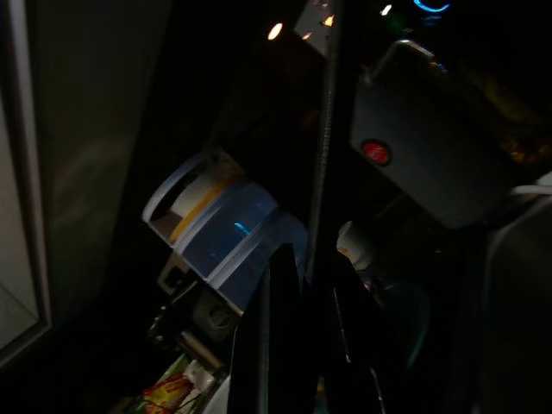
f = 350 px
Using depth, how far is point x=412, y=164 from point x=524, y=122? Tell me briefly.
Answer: Measured in 3D, the distance from point x=412, y=164 to point x=524, y=122 is 14.8 centimetres.
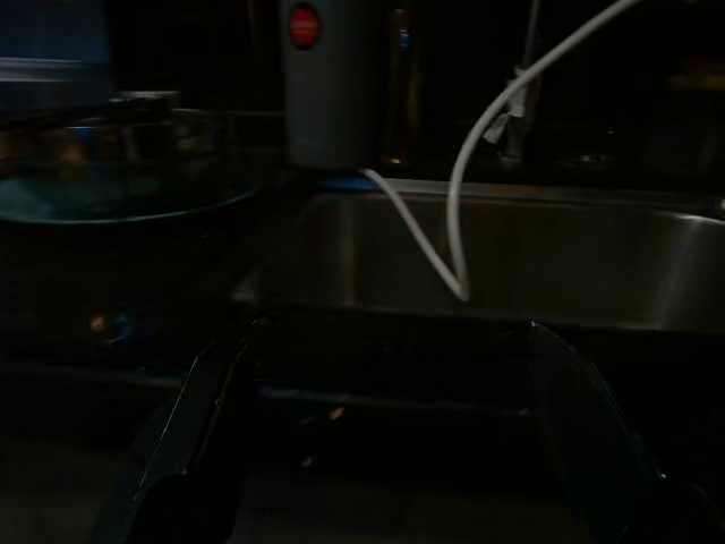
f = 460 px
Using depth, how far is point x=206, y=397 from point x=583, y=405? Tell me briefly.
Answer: Measured in 3D, the distance from point x=206, y=397 to point x=583, y=405 is 6.8 centimetres.
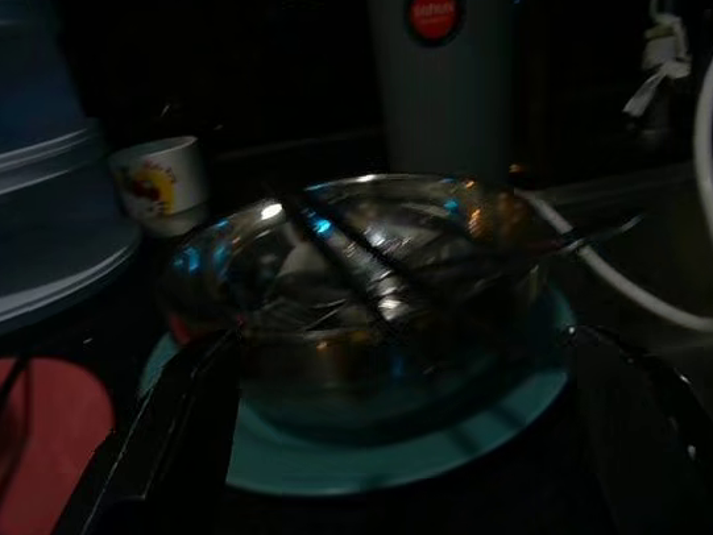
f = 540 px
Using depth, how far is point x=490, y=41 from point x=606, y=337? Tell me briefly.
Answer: Measured in 3D, the distance from point x=490, y=41 to point x=606, y=337 is 38.7 centimetres.
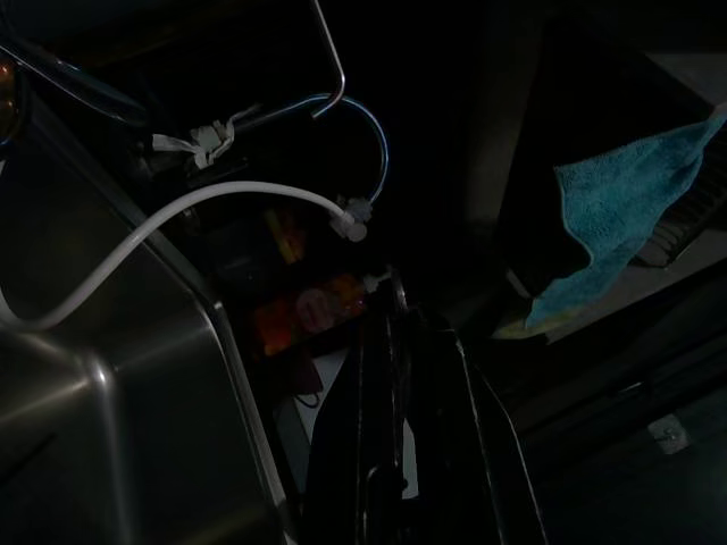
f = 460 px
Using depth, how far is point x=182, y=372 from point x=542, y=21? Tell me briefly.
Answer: Measured in 3D, the distance from point x=182, y=372 to point x=542, y=21 is 66.2 centimetres.
